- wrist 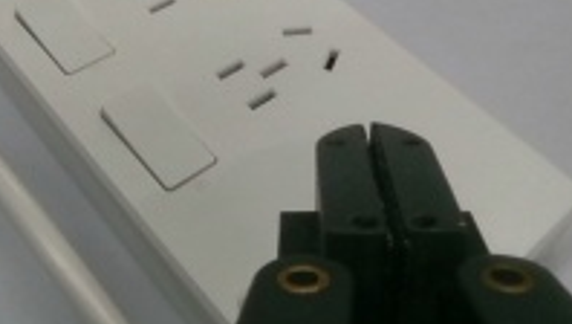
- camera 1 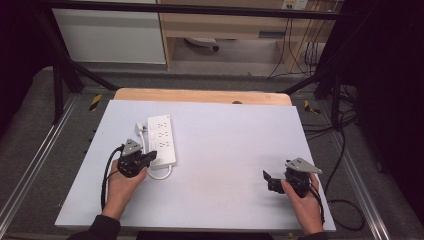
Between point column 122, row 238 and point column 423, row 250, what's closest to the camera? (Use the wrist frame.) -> Point column 423, row 250
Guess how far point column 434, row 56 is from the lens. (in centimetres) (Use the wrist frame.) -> 20.3 centimeters
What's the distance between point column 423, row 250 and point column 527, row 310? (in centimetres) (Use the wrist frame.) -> 1.5 centimeters
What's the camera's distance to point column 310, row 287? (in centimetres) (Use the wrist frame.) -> 7.1 centimeters
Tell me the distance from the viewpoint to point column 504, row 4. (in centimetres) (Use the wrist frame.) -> 22.1 centimeters
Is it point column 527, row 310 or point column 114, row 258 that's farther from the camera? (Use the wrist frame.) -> Point column 114, row 258
